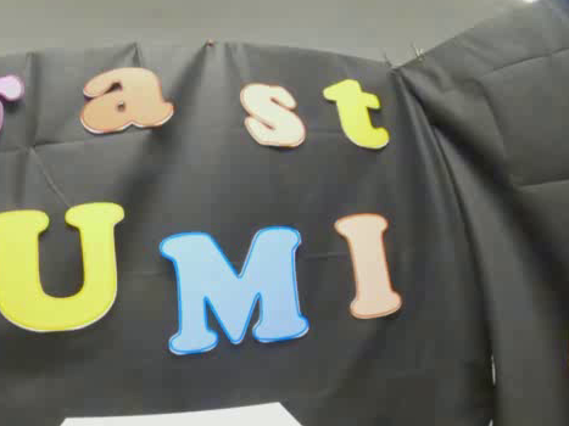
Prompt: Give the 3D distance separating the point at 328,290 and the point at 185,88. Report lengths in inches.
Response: approx. 29.7 in

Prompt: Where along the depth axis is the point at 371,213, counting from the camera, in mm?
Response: approx. 1163 mm

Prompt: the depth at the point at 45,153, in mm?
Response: approx. 859 mm

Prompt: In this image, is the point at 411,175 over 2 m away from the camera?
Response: no

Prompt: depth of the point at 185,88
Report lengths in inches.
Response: approx. 43.1 in

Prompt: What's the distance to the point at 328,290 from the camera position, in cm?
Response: approx. 102.0 cm

